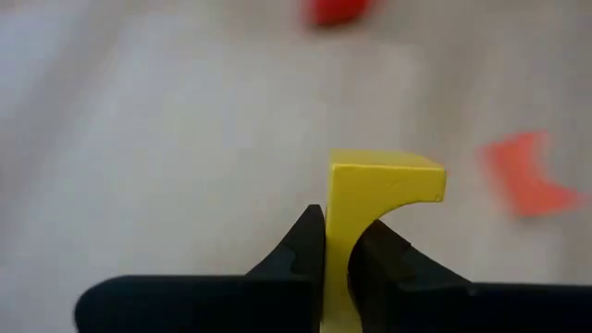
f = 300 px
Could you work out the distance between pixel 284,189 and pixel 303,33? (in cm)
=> Roughly 13.9 cm
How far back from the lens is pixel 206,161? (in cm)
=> Roughly 21.6 cm
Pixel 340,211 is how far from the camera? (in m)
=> Roughly 0.078 m
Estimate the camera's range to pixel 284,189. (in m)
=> Roughly 0.219 m
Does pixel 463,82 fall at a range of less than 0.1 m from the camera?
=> No
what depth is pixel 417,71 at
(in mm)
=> Roughly 267 mm
